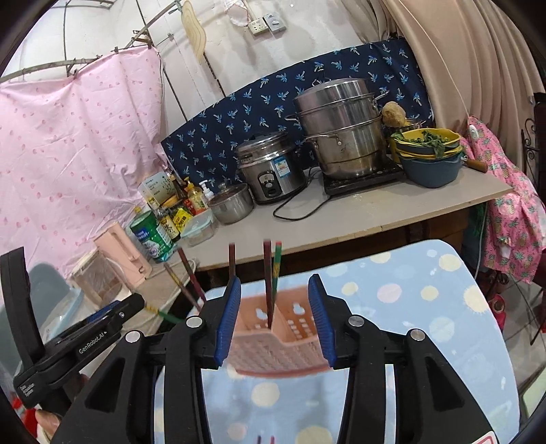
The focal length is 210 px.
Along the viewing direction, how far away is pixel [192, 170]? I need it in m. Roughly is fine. 1.16
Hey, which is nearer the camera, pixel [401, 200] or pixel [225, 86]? pixel [401, 200]
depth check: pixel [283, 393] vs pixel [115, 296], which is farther pixel [115, 296]
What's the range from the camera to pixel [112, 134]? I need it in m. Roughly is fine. 0.74
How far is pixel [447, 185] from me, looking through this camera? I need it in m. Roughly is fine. 0.48
